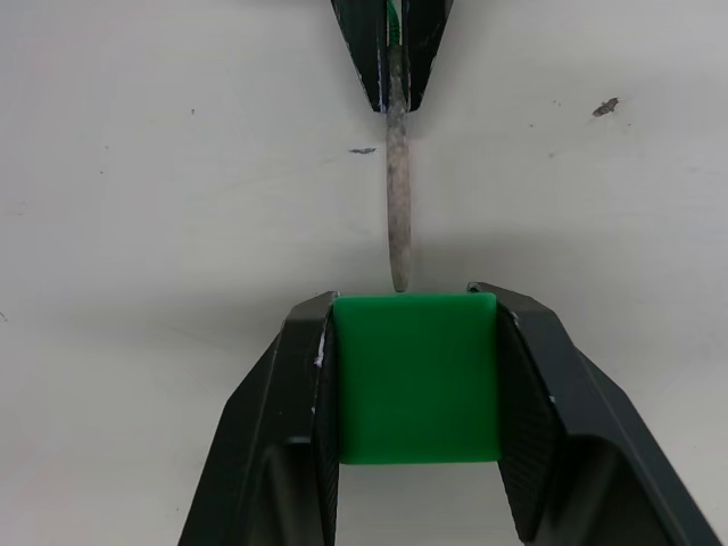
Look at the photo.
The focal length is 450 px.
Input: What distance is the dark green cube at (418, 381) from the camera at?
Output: Depth: 8 cm.
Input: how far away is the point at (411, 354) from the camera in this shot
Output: Close to 8 cm.
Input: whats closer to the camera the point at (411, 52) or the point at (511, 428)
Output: That would be the point at (511, 428).
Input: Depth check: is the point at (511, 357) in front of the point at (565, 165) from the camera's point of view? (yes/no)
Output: Yes
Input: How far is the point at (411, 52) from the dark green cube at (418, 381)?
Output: roughly 7 cm
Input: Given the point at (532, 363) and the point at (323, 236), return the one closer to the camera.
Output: the point at (532, 363)
